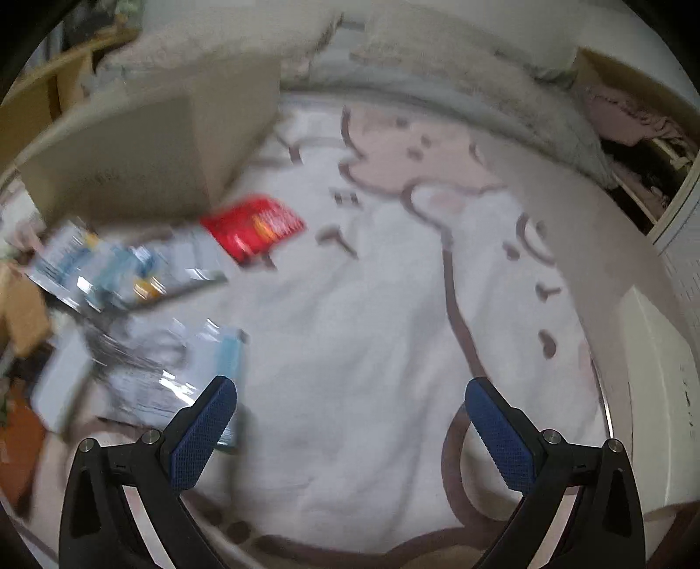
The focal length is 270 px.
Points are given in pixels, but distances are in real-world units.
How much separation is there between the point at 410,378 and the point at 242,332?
0.320ft

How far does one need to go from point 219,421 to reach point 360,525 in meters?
0.081

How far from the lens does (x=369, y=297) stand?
6.78 inches

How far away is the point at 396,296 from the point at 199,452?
0.143m

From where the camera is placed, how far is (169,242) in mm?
163

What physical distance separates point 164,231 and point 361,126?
1.020 ft

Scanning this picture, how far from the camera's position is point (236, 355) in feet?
0.444

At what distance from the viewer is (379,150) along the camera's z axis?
0.319 meters

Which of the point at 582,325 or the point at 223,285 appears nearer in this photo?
the point at 223,285

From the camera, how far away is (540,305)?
0.194 metres

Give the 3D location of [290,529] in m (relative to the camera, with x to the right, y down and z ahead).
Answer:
(-0.028, 0.105, 0.089)

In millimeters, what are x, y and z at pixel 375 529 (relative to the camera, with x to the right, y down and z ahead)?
(11, 108, 93)

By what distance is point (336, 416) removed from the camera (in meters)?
0.126

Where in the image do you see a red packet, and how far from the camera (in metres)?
(254, 228), 0.186 metres

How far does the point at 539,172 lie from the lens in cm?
47.8

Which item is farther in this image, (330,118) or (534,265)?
(330,118)

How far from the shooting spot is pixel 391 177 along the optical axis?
27.7cm

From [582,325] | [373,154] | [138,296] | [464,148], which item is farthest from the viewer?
[464,148]
